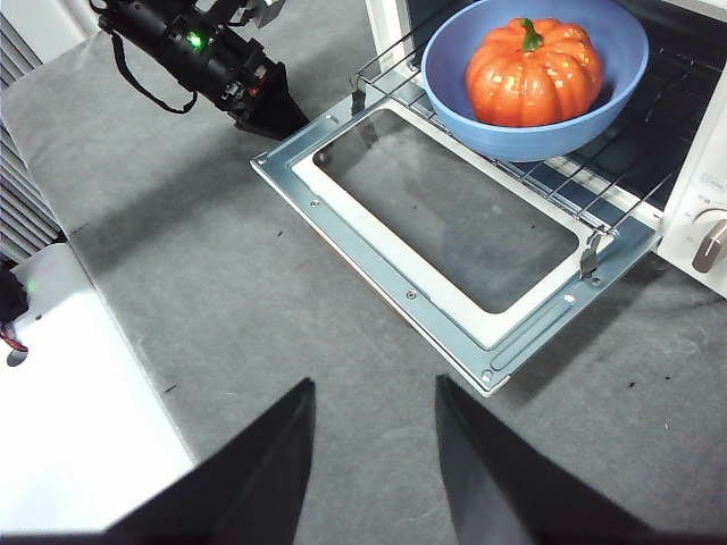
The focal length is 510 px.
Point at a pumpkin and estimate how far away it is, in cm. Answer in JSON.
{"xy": [534, 74], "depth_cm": 30.4}
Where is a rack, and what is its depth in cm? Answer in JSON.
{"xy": [657, 125], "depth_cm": 30.0}
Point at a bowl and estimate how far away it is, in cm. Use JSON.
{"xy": [617, 34], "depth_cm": 29.8}
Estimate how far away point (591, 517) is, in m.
0.07
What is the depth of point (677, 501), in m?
0.30
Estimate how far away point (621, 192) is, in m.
0.35
